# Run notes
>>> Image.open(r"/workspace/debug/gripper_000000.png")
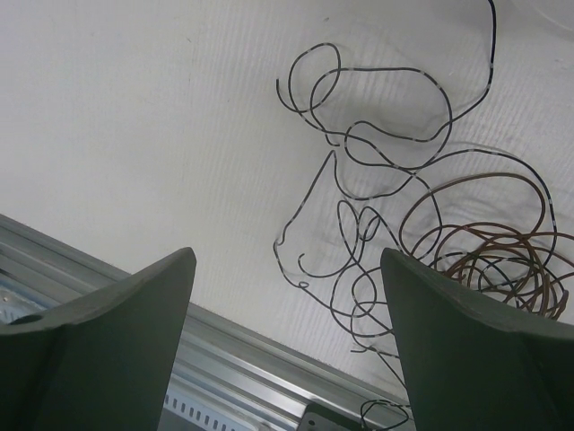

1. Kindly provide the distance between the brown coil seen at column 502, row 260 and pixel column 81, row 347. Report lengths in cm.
24.3 centimeters.
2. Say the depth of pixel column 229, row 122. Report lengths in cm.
25.7 centimeters.
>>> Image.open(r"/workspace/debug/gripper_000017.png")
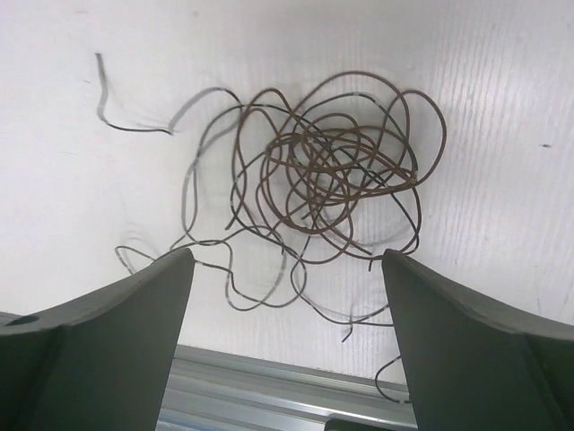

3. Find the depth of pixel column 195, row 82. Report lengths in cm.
23.1 centimeters.
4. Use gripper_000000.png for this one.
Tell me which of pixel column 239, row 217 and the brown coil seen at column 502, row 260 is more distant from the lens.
Pixel column 239, row 217.
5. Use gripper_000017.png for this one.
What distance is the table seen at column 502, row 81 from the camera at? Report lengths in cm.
18.4 centimeters.
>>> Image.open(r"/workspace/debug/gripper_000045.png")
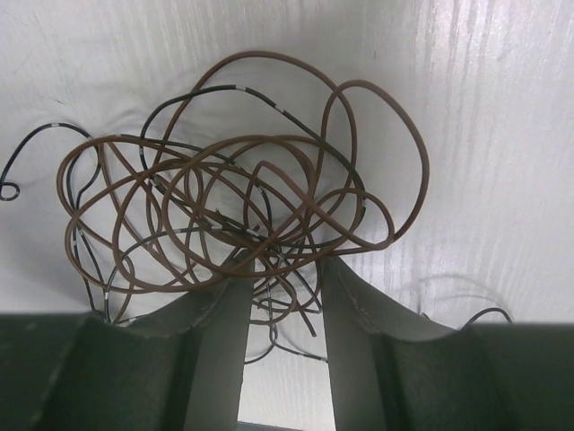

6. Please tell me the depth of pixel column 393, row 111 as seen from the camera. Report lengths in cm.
11.9 centimeters.
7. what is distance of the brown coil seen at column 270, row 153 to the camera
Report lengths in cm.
13.5 centimeters.
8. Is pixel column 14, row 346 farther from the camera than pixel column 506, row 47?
Nope.
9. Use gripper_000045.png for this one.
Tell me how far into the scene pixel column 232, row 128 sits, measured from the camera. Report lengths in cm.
13.4 centimeters.
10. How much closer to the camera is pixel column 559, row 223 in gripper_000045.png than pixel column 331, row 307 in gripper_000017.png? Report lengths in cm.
13.4 centimeters.
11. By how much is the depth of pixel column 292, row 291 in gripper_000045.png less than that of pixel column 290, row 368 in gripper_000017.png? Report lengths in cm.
12.4 centimeters.
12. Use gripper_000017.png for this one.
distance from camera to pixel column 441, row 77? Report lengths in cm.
19.0 centimeters.
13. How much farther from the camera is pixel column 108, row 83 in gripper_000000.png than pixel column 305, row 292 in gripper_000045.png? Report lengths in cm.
10.7 centimeters.
